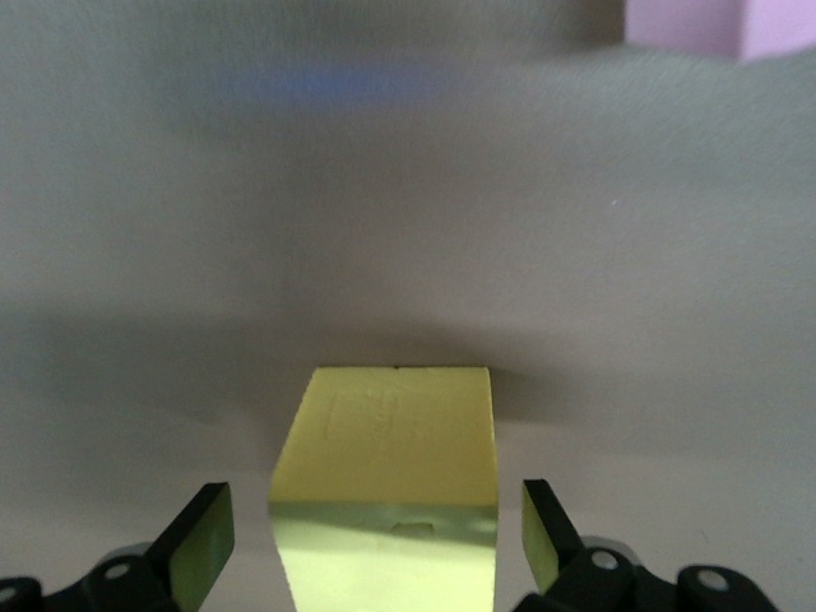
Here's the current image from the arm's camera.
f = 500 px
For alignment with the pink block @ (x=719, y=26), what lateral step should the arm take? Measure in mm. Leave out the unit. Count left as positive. -58
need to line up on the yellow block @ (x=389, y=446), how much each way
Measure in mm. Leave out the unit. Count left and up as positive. [-5, +25]
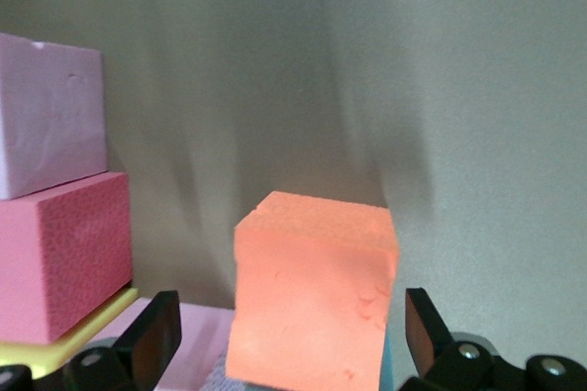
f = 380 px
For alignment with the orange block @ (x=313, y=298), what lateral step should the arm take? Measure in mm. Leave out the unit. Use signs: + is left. -8
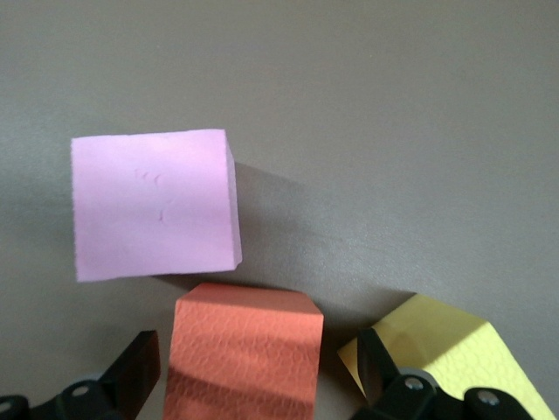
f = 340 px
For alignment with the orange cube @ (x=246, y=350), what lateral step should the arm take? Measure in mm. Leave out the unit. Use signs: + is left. +3
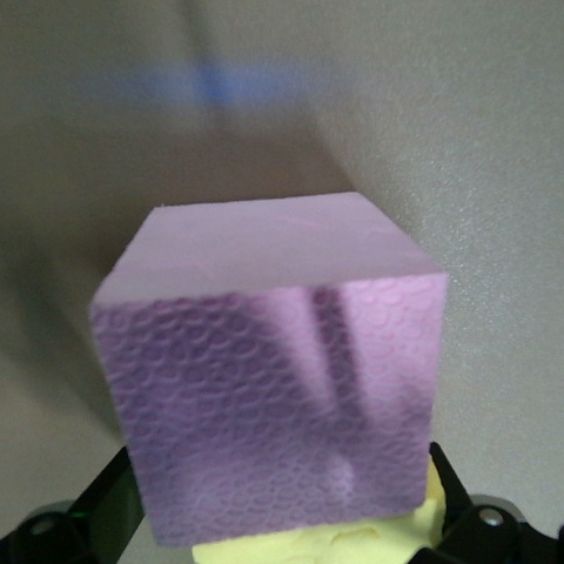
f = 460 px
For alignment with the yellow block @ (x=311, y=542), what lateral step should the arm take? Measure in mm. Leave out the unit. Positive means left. -10
